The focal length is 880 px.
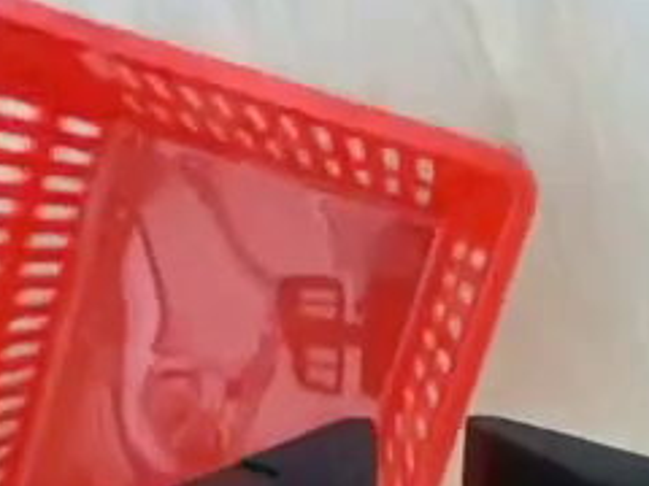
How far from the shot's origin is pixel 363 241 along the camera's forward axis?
0.705ft

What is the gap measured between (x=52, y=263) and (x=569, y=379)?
5.12 inches

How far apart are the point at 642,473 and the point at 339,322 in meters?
0.145

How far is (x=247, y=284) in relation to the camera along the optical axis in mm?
219

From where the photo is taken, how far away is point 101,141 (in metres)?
0.223

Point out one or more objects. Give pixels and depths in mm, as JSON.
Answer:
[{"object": "red basket", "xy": [169, 338], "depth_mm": 222}]

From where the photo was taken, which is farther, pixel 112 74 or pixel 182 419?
pixel 182 419

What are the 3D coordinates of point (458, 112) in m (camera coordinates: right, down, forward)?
(0.032, -0.031, 0.215)

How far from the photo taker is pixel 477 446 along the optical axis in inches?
3.76

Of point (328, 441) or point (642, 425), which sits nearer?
point (328, 441)

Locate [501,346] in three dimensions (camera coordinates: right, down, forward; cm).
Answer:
(4.4, 2.6, 21.3)

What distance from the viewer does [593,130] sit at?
0.691 feet

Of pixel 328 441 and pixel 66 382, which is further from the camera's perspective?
pixel 66 382

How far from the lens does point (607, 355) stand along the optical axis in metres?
0.210

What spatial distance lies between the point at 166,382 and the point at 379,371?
55mm

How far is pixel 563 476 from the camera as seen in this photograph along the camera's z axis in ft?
0.244

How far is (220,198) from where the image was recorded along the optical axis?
220mm

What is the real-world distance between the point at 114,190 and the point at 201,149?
25mm
